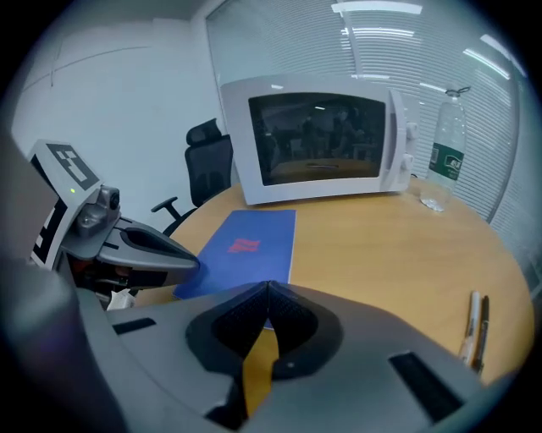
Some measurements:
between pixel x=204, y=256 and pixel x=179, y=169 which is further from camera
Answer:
pixel x=179, y=169
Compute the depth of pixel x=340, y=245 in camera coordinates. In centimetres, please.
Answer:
17.1
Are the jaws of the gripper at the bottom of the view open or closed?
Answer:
Closed, or nearly so
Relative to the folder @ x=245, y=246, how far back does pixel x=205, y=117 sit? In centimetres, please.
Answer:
73.1
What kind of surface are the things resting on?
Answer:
A light wooden tabletop
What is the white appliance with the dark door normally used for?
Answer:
It is a microwave, normally used for heating food.
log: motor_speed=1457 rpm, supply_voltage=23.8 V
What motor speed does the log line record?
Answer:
1457 rpm
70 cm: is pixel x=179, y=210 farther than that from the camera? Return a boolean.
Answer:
true
